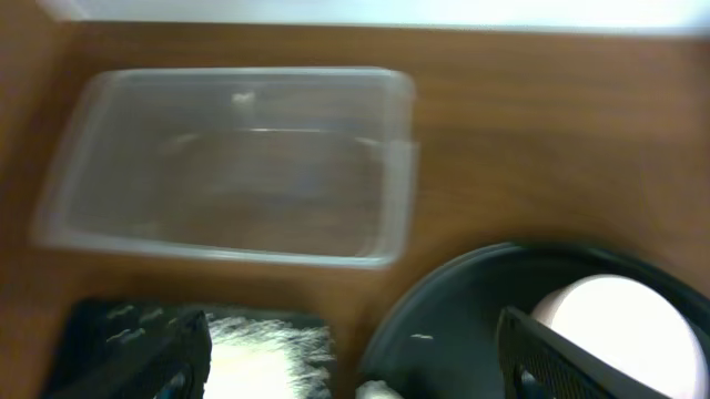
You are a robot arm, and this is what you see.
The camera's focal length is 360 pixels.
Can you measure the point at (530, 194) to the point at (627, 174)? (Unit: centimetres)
10.4 centimetres
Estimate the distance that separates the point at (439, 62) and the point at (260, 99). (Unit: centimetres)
23.2 centimetres
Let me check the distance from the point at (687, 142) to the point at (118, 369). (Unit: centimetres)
52.2 centimetres
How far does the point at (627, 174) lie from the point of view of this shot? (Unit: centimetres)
37.9 centimetres
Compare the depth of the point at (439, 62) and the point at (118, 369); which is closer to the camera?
The point at (118, 369)
